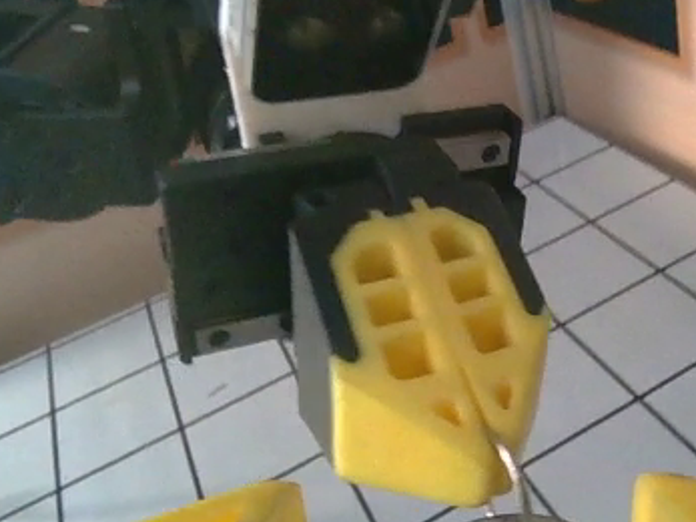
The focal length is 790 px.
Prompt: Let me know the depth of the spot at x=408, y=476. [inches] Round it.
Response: 7 in

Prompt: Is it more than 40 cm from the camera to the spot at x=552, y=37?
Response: yes

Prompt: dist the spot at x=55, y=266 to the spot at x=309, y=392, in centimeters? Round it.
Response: 72 cm

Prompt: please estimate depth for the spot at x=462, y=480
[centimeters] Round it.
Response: 16 cm

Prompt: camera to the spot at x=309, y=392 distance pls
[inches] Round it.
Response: 7 in

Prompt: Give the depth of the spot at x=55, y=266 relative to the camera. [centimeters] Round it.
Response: 85 cm

